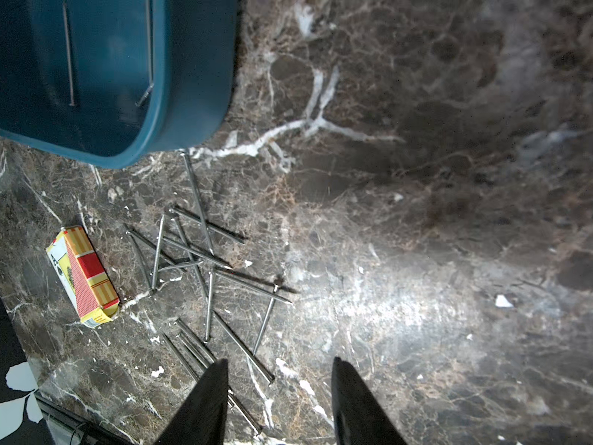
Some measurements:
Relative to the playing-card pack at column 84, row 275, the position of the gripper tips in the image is lower.
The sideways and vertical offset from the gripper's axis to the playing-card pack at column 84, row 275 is 21.4 centimetres left and 7.8 centimetres down.
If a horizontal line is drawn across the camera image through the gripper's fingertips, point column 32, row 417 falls below it.
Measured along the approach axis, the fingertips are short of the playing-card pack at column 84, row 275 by 16.0 centimetres.
